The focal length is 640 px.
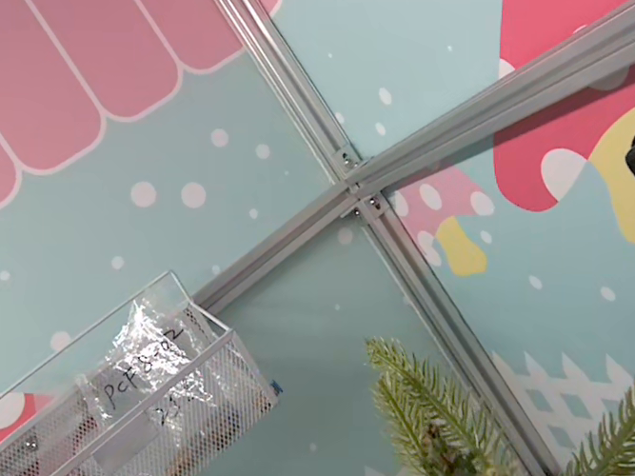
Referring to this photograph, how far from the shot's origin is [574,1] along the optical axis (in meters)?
0.45

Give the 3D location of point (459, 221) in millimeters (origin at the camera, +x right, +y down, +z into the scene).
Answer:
(153, -18, 696)

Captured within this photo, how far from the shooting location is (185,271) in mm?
721

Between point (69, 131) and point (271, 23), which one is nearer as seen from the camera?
point (69, 131)

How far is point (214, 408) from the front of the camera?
566 mm

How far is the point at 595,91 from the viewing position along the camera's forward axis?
474mm

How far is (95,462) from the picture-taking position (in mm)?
522

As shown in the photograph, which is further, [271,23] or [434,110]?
[271,23]

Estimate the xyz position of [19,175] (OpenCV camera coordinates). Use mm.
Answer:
(-318, -63, 672)

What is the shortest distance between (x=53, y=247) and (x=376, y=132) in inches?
14.67

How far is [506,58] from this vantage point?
0.52m

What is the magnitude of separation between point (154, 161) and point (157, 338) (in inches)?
7.97

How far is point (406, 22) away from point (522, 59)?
0.12 metres

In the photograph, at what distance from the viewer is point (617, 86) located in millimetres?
458

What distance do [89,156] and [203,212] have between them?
13.8cm

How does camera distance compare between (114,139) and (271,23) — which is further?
(271,23)

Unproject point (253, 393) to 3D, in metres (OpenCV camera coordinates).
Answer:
(-0.058, 0.130, 0.579)

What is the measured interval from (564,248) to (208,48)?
45.3cm

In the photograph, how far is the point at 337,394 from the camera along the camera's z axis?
2.508ft

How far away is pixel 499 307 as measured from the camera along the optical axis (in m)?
0.73

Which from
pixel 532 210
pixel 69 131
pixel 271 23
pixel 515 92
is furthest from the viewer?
pixel 271 23

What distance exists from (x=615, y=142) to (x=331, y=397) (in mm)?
422

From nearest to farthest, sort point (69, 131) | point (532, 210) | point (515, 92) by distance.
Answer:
point (515, 92)
point (532, 210)
point (69, 131)
